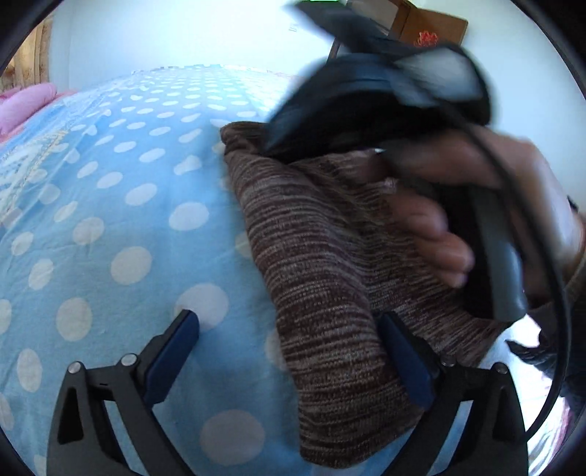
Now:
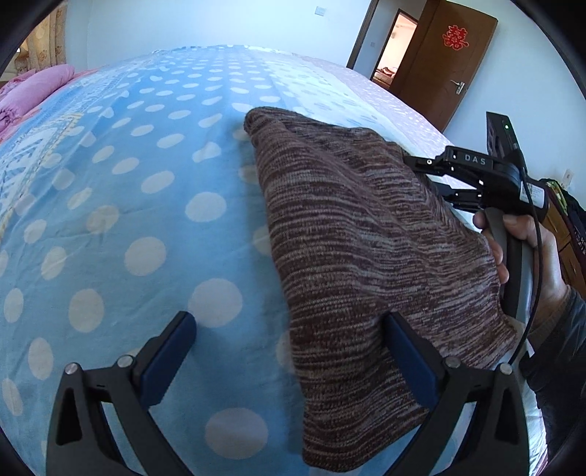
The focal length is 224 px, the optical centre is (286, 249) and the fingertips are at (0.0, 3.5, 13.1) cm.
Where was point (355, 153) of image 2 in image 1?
[326, 159]
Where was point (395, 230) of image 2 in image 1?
[366, 229]
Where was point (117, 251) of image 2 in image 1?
[103, 261]
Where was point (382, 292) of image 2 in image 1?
[362, 287]
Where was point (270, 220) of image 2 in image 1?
[247, 224]
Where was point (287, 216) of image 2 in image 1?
[261, 217]
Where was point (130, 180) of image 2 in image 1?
[114, 193]
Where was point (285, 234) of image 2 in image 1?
[261, 234]
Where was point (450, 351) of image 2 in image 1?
[441, 343]
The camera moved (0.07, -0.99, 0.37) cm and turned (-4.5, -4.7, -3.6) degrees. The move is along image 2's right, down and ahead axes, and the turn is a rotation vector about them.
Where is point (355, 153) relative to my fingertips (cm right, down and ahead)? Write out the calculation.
Same point in image 1: (326, 159)
Lens distortion: too large to triangulate
Depth by eye ~ 20.5 cm
Right of the camera ~ 7.0 cm
Down from the camera ~ -9.7 cm
Offset = (right, down, depth) - fingertips = (7.0, -9.7, 20.5) - (0.0, 3.5, 13.1) = (7.0, -13.2, 7.4) cm
Would closing now pinch that exact spot? no
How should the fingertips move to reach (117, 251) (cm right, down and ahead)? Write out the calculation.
Same point in image 1: (103, 261)
Lens distortion: large, but it has little effect on this depth
With the camera's turn undone = (103, 261) rotated by (4.5, 4.7, 3.6) degrees = (132, 233)
Disparity in y = 233 - 251 = -18 px
Pixels from centre = 233 - 249 = -16 px
Depth = (focal length * move down - pixels from centre * move ahead) / disparity = (224 * (-0.99) - (-16) * 0.37) / (-18) = (-221.76 - (-5.92)) / (-18) = -215.84 / (-18) = 12.0 cm
Right of the camera ~ -11.4 cm
Down from the camera ~ 0.1 cm
Offset = (right, down, depth) - fingertips = (-11.4, 0.1, 12.0) - (0.0, 3.5, 13.1) = (-11.4, -3.4, -1.1) cm
Would closing now pinch that exact spot? no
